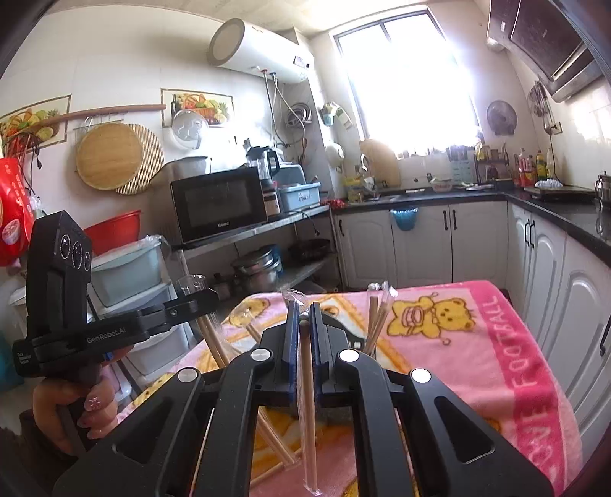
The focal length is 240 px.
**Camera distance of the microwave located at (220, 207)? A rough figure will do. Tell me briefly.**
The microwave located at (220, 207) sits about 0.9 m away.

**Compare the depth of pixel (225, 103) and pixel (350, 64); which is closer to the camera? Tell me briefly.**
Pixel (225, 103) is the nearer one.

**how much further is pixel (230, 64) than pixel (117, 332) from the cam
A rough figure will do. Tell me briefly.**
by 1.1 m

